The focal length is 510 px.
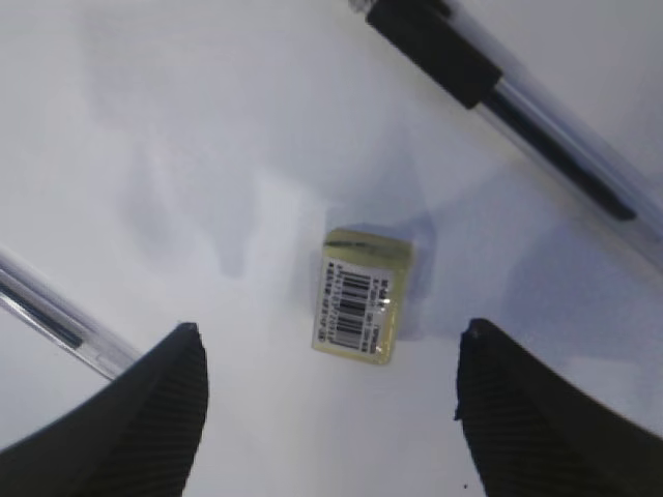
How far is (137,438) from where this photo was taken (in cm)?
8.1

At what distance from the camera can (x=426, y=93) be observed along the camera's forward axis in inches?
4.62

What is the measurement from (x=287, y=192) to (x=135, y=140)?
0.044 m

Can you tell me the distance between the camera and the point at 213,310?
0.514 ft

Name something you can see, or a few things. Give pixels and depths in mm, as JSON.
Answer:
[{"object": "eraser", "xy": [362, 296], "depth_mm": 129}]

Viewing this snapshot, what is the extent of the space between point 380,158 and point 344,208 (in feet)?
0.055

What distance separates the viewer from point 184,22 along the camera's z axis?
4.88 inches

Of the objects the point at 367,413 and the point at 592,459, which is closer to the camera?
the point at 592,459

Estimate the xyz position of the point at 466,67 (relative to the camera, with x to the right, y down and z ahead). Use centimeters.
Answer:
(2.8, -3.4, 10.8)

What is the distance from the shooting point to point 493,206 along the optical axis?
12.4 cm

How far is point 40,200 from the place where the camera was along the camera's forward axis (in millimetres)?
155

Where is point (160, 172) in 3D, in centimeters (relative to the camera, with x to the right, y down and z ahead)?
(-4.8, -1.6, 14.2)

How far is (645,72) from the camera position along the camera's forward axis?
0.107 m

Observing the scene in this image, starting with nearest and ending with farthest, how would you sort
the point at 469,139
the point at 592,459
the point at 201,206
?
the point at 592,459
the point at 469,139
the point at 201,206

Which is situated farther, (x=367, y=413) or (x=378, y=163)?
(x=367, y=413)

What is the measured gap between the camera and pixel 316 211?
0.445 feet

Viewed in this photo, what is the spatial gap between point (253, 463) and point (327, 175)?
111 mm

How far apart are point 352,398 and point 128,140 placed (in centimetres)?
10.0
